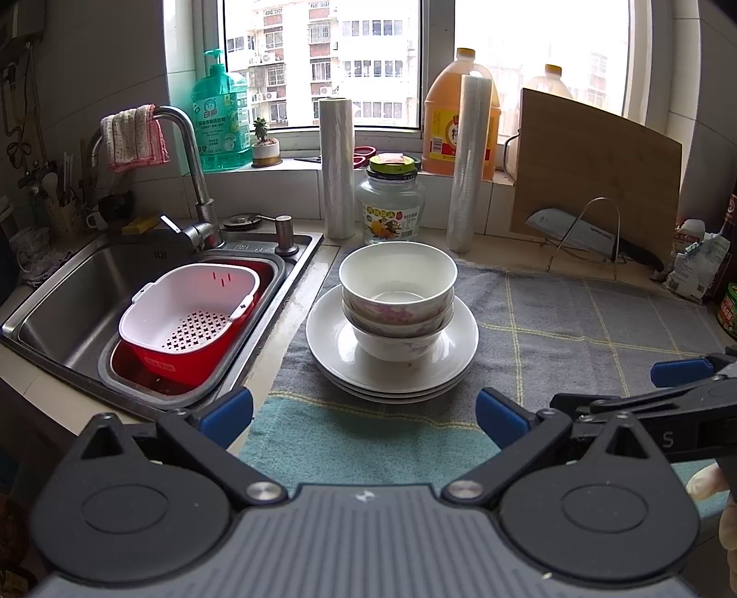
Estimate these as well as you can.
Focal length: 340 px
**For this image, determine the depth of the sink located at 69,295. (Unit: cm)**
~57.9 cm

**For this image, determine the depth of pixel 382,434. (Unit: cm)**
~30.4 cm

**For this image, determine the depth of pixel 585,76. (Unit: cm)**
~51.8 cm

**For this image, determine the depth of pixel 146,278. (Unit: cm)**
~71.0 cm

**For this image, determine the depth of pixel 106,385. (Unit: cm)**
~35.2 cm

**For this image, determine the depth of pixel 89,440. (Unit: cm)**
~6.1 cm

